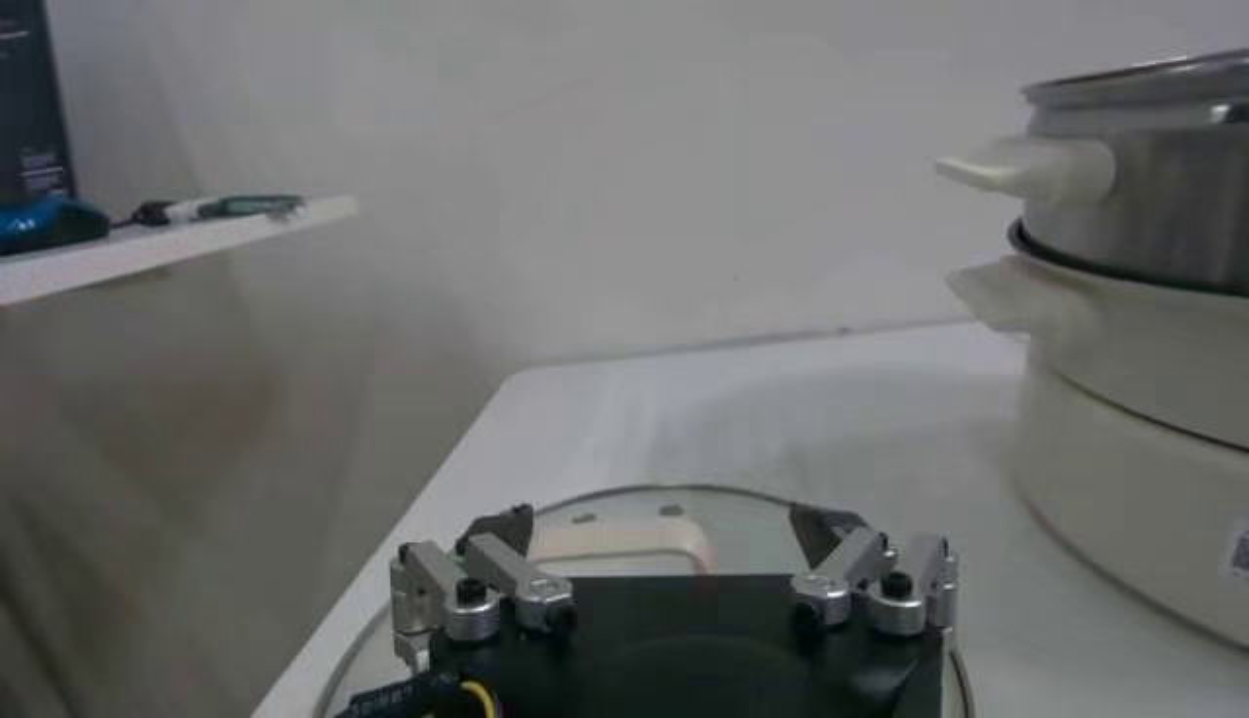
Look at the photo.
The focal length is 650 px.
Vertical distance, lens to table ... 226 mm
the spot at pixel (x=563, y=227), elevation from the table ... 145 mm
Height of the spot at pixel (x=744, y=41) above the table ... 288 mm
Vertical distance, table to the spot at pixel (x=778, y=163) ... 176 mm
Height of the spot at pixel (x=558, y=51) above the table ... 308 mm
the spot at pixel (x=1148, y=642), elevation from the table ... 0 mm
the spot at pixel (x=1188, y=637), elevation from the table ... 0 mm
